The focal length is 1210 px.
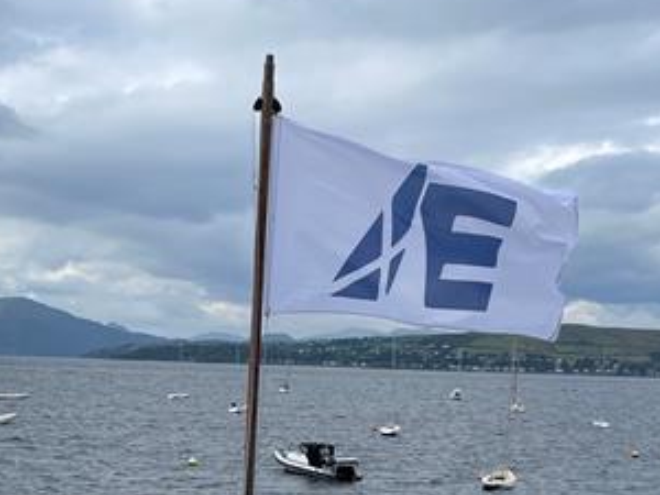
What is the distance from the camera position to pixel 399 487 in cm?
4427

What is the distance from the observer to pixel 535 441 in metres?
70.1

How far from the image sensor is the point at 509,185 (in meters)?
5.00

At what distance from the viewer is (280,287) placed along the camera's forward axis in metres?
4.80

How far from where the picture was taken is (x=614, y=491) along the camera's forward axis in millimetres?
45700

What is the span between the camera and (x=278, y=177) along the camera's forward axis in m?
4.81

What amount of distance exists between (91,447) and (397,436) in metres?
22.8

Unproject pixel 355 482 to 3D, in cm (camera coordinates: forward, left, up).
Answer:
(4513, -94, -883)

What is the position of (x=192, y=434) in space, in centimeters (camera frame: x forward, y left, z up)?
(6525, 748, -1016)

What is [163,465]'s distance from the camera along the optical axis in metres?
46.4

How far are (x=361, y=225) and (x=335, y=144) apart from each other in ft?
1.13

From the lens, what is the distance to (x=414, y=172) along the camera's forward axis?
4.91 metres

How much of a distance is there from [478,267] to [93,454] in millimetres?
46925

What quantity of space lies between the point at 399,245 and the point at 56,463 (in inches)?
1681

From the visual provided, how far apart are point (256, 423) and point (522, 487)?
4196 cm

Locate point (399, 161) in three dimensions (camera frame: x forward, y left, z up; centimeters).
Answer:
(490, -28, 34)

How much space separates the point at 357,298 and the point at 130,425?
215 feet

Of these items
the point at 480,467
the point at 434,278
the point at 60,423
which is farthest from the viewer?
the point at 60,423

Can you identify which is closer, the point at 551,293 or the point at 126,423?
the point at 551,293

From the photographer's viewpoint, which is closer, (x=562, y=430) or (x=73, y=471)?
(x=73, y=471)

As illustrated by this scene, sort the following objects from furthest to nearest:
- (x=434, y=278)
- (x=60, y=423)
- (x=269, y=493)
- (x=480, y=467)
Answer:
(x=60, y=423), (x=480, y=467), (x=269, y=493), (x=434, y=278)

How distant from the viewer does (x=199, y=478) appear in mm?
42623
